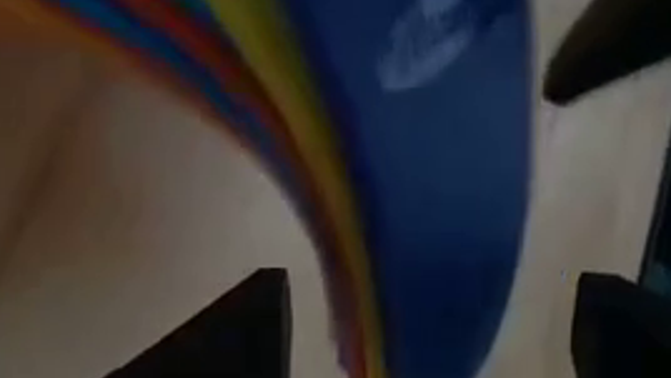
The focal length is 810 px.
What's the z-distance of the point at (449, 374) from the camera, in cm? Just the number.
9.6

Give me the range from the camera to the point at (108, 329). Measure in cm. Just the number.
13.9

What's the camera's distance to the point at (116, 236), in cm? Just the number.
13.8

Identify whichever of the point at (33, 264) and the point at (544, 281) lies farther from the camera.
point at (544, 281)

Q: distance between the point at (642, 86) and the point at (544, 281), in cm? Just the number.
14.3

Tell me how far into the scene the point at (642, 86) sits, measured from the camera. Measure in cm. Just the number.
39.3

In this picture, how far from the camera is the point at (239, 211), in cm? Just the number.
16.2

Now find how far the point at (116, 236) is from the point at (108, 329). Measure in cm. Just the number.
1.6

